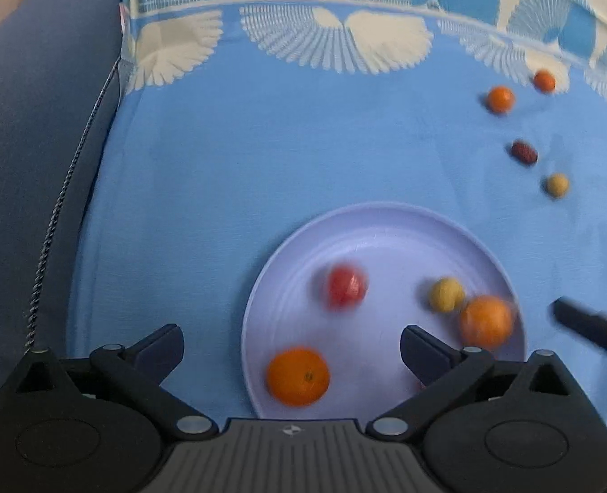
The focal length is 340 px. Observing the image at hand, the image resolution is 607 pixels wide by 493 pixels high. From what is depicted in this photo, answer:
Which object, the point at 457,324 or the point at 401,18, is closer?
the point at 457,324

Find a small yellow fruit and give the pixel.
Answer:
(446, 294)

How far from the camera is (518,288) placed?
0.238m

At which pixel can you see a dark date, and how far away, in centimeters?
[523,153], 29.1 centimeters

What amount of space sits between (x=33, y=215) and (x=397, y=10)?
0.522 m

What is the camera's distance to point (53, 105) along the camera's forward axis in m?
0.211

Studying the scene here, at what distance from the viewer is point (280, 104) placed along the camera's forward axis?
0.325 meters

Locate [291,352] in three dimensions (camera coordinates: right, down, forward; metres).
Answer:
(-0.007, 0.061, 0.188)

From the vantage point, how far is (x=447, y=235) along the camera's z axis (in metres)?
0.237

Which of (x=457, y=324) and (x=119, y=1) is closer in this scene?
(x=457, y=324)

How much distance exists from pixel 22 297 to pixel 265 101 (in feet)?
0.953

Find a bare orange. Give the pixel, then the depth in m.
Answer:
(298, 377), 0.178 m

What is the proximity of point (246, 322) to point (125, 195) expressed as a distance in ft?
0.549

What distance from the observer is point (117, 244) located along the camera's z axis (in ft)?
0.795

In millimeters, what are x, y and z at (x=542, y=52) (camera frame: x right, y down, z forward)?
(446, -359, 420)

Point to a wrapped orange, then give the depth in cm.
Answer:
[486,322], 19.3 cm

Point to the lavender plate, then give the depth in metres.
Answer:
(393, 226), 0.244 metres

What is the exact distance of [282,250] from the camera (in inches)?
8.69

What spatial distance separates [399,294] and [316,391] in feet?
0.305

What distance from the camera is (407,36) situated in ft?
1.264

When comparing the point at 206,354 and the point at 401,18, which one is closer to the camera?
the point at 206,354

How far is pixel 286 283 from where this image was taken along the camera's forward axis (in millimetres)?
224

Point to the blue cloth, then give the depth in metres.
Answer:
[259, 149], 0.296 metres
